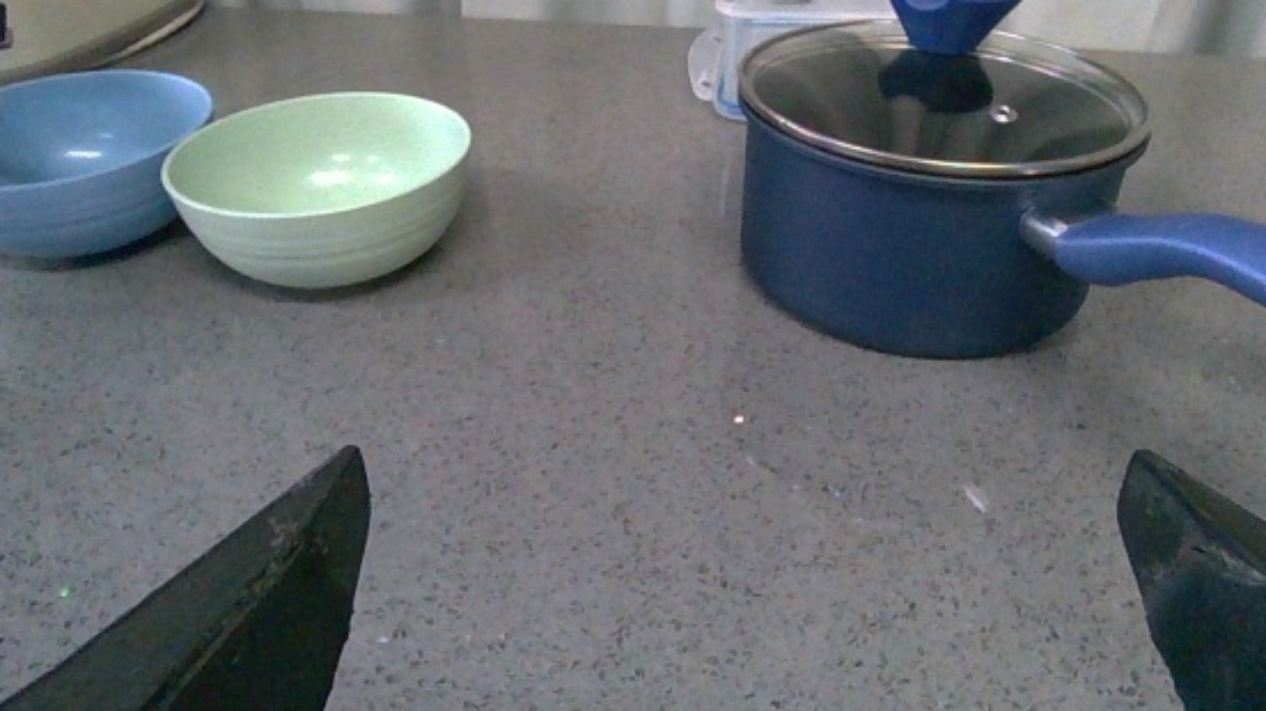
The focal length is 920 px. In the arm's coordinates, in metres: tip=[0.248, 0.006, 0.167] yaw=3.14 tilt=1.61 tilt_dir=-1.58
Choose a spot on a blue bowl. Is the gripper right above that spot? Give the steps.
Blue bowl: pixel (92, 189)
Where the gripper would land: below the image
Gap right in the image ≈ -0.260 m
Gap up in the image ≈ 0.298 m
Image right, in the arm's axes = (cos(yaw), sin(yaw)) = (cos(3.14), sin(3.14)) = (-1.000, 0.002)
Image up, in the arm's axes = (-sin(yaw), cos(yaw)) = (-0.002, -1.000)
Move = gap right × image right + gap up × image up = -0.260 × (-1.000, 0.002) + 0.298 × (-0.002, -1.000) = (0.259, -0.299) m
New position = tip + move = (0.248, 0.006) + (0.259, -0.299) = (0.507, -0.293) m
Length of the move = √(0.259² + (-0.299)²) = 0.396 m
Lined up (within 0.02 m)? 0.396 ≥ 0.02, so no
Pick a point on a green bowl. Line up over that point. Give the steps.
Green bowl: pixel (326, 189)
Where the gripper would land: below the image
Gap right in the image ≈ -0.181 m
Gap up in the image ≈ 0.363 m
Image right, in the arm's axes = (cos(yaw), sin(yaw)) = (cos(3.14), sin(3.14)) = (-1.000, 0.002)
Image up, in the arm's axes = (-sin(yaw), cos(yaw)) = (-0.002, -1.000)
Move = gap right × image right + gap up × image up = -0.181 × (-1.000, 0.002) + 0.363 × (-0.002, -1.000) = (0.180, -0.363) m
New position = tip + move = (0.248, 0.006) + (0.180, -0.363) = (0.428, -0.357) m
Length of the move = √(0.180² + (-0.363)²) = 0.405 m
Lined up before moving (within 0.02 m)? 0.405 ≥ 0.02, so no
